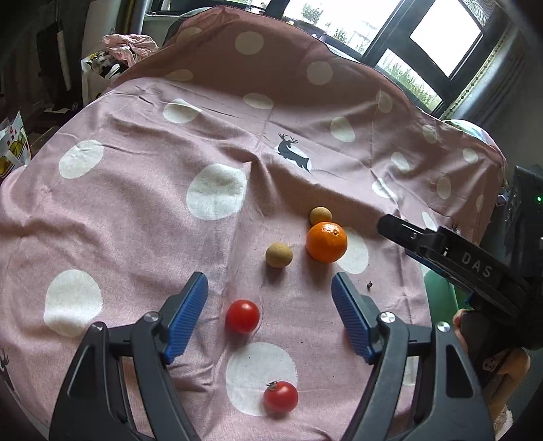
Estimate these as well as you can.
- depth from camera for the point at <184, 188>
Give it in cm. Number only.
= 20.4
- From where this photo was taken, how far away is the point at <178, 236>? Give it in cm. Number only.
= 17.1
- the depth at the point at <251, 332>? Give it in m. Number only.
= 0.161
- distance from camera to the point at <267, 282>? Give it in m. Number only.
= 0.194
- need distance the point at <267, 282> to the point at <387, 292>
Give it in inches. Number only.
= 6.7
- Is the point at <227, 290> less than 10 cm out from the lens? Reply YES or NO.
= NO
